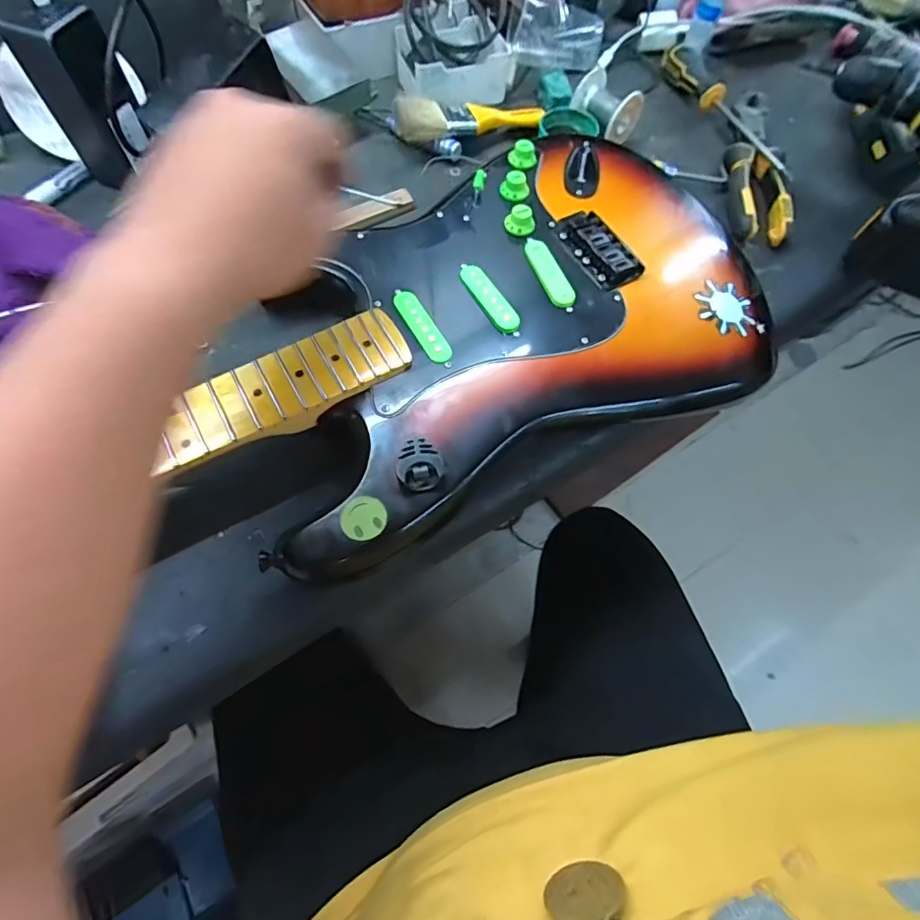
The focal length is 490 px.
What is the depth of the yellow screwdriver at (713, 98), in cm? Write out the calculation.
Opposite edges: (670, 47), (786, 177)
True size parallel to the image plane ≈ 19.4 cm
Size in pixels = √((786 − 670)² + (177 − 47)²) = 174 px
Distance from the camera = focal length × true size ÷ size in pixels = 490 × 19.4 ÷ 174 = 54.6 cm
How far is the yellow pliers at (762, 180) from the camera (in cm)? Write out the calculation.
Opposite edges: (738, 100), (776, 251)
True size parallel to the image plane ≈ 16.3 cm
Size in pixels = √((776 − 738)² + (251 − 100)²) = 156 px
Distance from the camera = focal length × true size ÷ size in pixels = 490 × 16.3 ÷ 156 = 51.2 cm
